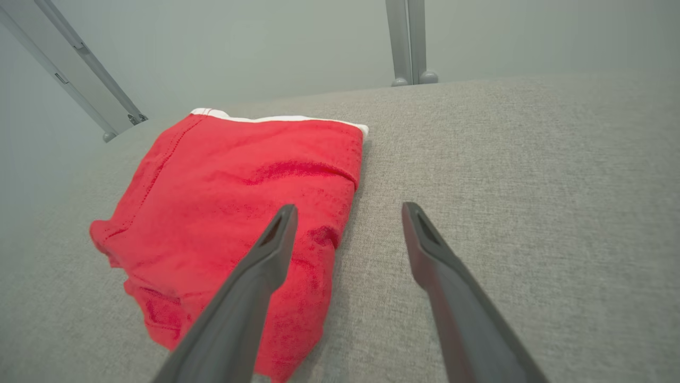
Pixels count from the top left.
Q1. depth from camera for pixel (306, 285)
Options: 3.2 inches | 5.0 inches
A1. 5.0 inches

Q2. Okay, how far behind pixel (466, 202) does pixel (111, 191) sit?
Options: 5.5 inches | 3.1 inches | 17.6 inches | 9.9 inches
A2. 5.5 inches

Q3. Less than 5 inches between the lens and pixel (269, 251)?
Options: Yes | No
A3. Yes

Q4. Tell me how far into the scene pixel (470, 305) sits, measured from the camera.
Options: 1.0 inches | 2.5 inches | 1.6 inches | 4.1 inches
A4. 2.5 inches

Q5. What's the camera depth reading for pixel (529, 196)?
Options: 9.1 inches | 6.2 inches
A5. 6.2 inches

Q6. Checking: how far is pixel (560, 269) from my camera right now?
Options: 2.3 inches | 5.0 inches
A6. 5.0 inches

